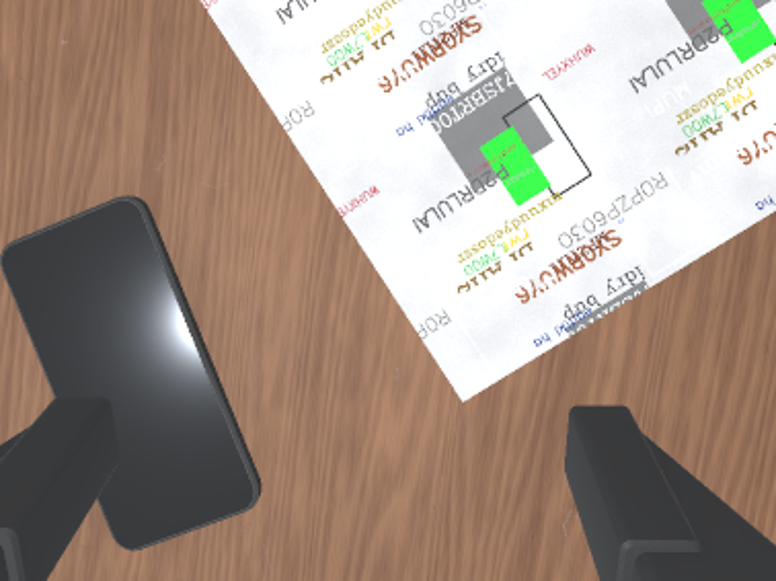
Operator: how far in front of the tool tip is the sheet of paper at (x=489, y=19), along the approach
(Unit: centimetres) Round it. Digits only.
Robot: 23
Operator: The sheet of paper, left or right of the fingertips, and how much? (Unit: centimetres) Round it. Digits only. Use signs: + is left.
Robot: -5
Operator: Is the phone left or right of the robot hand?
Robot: left
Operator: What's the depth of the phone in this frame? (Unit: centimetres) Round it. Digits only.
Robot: 33
